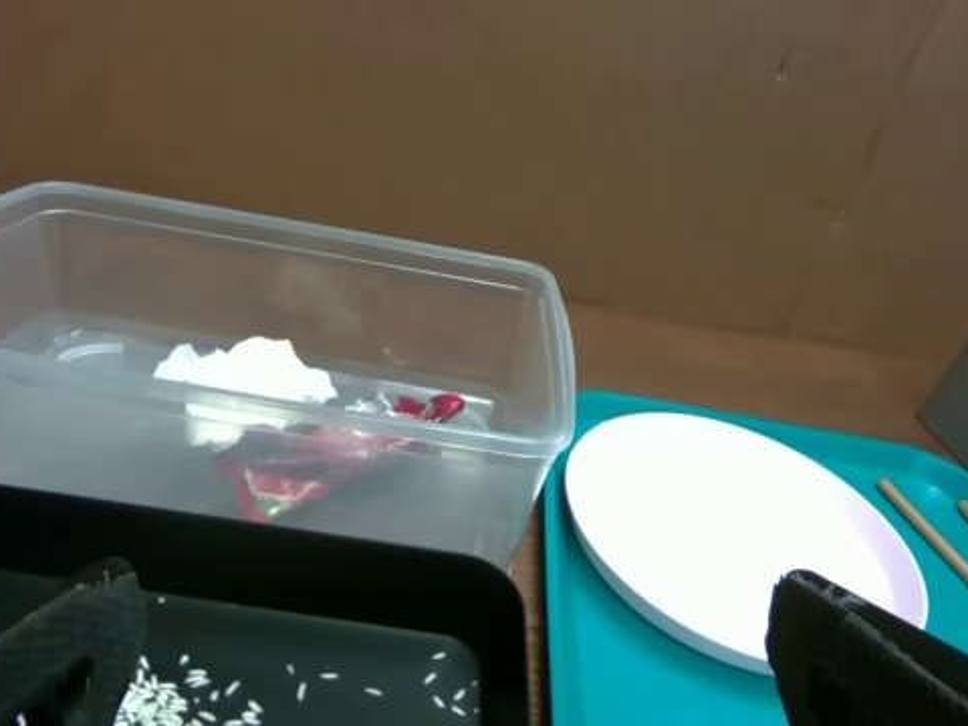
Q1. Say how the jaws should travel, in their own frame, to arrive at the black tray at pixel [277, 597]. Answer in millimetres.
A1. 77 to the left; 138 down; 133 forward

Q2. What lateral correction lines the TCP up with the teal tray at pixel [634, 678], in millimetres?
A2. 75 to the right

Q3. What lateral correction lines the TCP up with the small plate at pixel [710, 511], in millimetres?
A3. 144 to the right

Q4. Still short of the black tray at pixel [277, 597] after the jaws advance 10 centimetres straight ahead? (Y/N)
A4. Y

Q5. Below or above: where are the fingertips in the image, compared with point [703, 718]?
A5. above

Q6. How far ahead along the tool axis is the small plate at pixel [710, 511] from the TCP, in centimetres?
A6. 23.0

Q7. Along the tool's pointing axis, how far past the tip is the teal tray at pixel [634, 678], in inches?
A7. 4.8

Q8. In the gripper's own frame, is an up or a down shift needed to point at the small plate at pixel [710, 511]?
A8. down

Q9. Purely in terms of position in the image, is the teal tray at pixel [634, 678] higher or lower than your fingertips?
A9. lower

